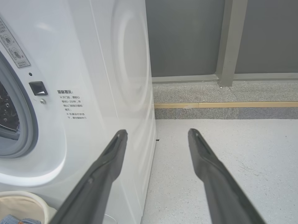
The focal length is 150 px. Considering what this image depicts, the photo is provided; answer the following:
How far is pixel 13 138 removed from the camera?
401mm

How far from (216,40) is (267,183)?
2.861 feet

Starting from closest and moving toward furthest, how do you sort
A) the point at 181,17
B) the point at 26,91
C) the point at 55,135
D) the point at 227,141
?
the point at 26,91 < the point at 55,135 < the point at 227,141 < the point at 181,17

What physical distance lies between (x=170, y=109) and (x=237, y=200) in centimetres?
90.2

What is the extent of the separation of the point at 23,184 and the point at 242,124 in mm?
1003

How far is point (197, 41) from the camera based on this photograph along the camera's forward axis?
3.295 feet

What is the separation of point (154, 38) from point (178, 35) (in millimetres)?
161

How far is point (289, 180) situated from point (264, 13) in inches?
36.64

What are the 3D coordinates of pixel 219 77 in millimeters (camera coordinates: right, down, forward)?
(499, -246, 1052)

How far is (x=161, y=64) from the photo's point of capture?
1.123 metres

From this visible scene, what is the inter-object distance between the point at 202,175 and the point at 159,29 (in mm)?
1083

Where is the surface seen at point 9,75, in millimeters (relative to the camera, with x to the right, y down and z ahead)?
(-213, -56, 236)

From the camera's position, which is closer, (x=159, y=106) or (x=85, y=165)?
(x=85, y=165)

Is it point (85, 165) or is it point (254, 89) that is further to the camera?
point (254, 89)

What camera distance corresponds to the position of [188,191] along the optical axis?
57.0 centimetres

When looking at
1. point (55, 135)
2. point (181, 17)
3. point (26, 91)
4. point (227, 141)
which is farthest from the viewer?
point (181, 17)

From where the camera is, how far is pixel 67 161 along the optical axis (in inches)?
11.80

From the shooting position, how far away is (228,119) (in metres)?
0.925

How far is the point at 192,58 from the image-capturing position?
106.7 centimetres

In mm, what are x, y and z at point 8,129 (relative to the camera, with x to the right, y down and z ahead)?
(-371, 46, 410)

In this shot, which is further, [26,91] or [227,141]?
[227,141]

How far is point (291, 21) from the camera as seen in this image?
85.1 cm

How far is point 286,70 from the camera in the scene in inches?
39.55
